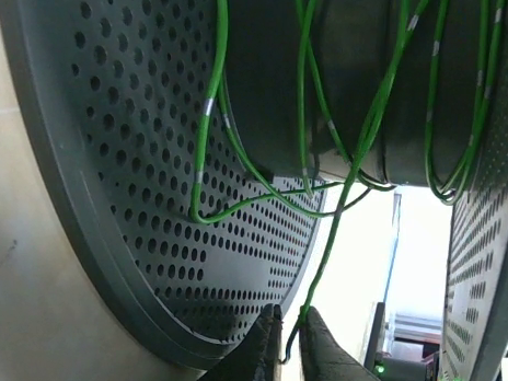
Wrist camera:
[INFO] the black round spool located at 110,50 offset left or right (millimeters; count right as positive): -30
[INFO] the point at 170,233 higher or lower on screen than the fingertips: higher
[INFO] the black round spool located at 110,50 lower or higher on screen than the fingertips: higher
